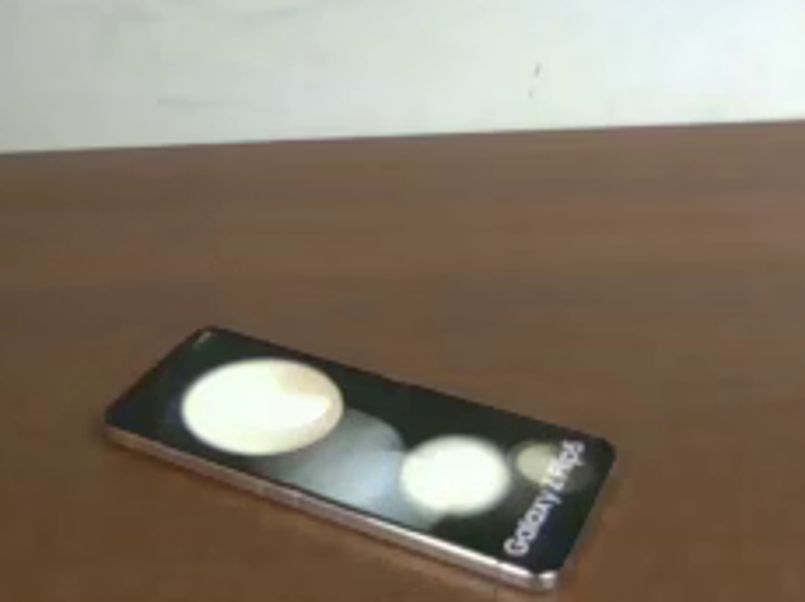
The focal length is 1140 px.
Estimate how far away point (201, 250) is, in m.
0.52
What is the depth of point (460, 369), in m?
0.43
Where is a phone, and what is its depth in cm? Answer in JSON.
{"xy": [467, 481], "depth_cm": 36.4}
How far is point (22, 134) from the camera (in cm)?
62.1
